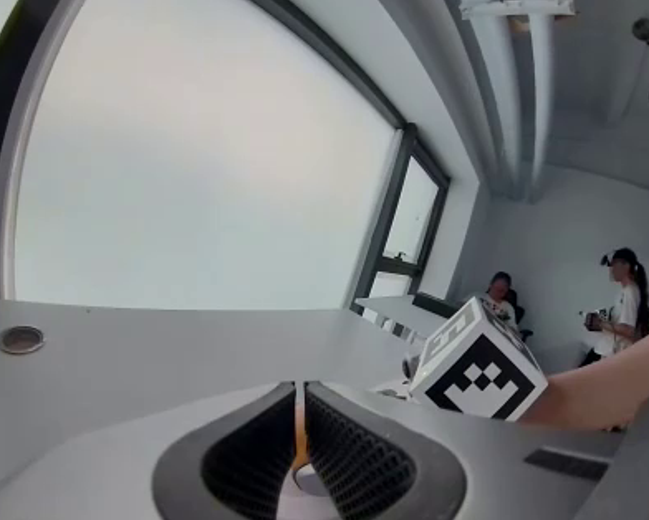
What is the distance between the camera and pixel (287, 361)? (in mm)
Roughly 411 millimeters.
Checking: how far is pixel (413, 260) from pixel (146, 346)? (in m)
About 2.071 meters apart.
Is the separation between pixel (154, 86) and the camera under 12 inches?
no
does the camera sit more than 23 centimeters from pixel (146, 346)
yes
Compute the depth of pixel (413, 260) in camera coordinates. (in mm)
Its depth is about 2102 millimeters.
